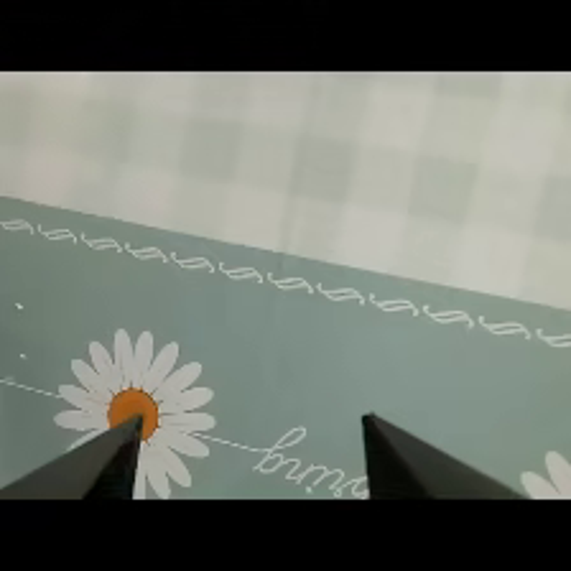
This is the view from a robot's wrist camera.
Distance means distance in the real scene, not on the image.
The spot at pixel (x=121, y=398) and the spot at pixel (x=309, y=449) are 5.5in apart.
The estimated distance from the spot at pixel (x=187, y=156) to the spot at pixel (x=304, y=319) is 5.6in.
Relative to the camera, the spot at pixel (x=42, y=228) sits at a depth of 17.2in.
The camera is separated from the spot at pixel (x=309, y=449) by 15.9in.
Relative to the camera, the spot at pixel (x=21, y=115) sits at a depth of 17.2in.
A straight line from the spot at pixel (x=21, y=115) to the spot at pixel (x=195, y=128) would be 5.3in long.
From where the picture was taken, the spot at pixel (x=304, y=319) is about 16.0in away.
In camera coordinates, the spot at pixel (x=187, y=156) has a depth of 16.3in.
